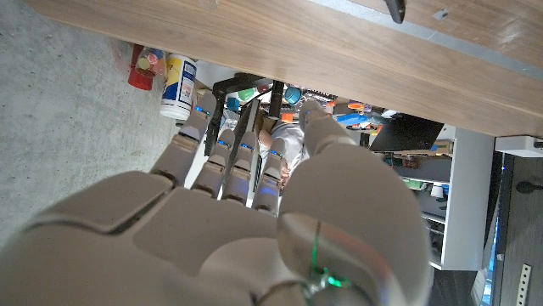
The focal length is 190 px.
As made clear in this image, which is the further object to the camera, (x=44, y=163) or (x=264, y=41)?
(x=44, y=163)

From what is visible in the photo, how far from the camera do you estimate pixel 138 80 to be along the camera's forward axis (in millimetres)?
682

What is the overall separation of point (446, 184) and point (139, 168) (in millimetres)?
2289

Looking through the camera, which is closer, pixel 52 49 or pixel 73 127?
pixel 52 49

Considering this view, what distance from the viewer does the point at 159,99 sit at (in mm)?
1061

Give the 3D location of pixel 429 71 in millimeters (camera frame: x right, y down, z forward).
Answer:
(308, -151, 358)

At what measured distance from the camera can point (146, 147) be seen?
0.997 m

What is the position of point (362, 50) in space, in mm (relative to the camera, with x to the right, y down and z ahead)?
(165, -172, 327)

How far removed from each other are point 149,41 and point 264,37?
0.259 m

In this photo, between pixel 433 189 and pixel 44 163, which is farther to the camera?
pixel 433 189

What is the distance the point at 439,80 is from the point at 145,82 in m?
0.864

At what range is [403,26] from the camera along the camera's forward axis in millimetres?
266

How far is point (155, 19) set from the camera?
1.098 feet

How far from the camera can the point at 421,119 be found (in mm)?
775

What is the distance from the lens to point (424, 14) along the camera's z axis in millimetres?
243

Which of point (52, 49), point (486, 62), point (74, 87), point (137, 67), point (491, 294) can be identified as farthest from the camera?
point (491, 294)

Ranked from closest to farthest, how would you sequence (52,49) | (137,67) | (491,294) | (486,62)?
(486,62)
(52,49)
(137,67)
(491,294)

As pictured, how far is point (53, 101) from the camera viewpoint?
17.20 inches

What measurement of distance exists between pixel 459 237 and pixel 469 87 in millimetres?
1775

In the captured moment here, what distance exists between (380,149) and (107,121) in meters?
1.117

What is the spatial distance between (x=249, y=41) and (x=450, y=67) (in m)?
0.364

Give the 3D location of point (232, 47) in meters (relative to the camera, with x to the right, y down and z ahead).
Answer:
(-0.070, -0.204, 0.377)

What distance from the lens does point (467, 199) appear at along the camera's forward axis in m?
1.538
